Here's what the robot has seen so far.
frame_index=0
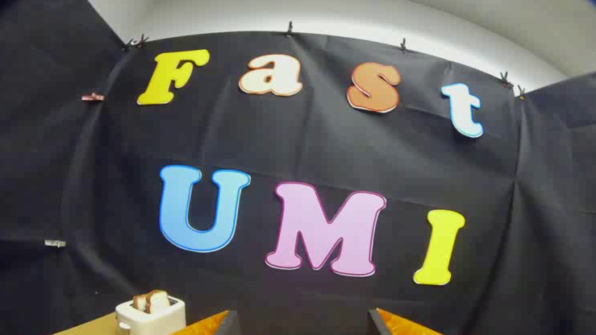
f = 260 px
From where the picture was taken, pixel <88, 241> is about 81.2 centimetres away.
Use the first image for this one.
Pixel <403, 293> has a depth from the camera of 69.2 centimetres.
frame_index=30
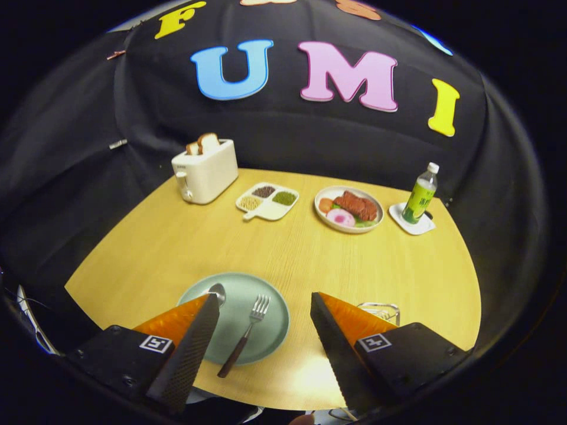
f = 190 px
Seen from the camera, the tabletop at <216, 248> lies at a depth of 42.2 centimetres.
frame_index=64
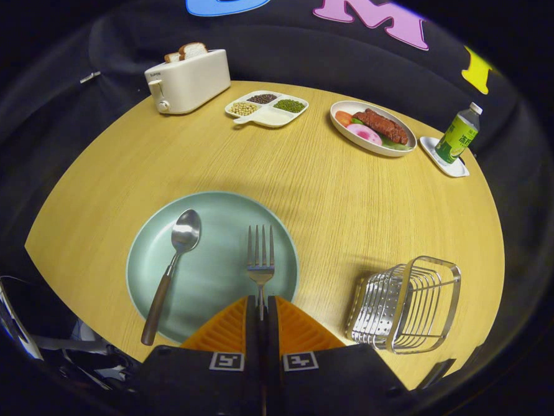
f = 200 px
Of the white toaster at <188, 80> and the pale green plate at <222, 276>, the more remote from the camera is the white toaster.
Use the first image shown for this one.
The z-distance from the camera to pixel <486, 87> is 81.1 centimetres.
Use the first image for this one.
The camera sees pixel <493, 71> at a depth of 85.9 centimetres.
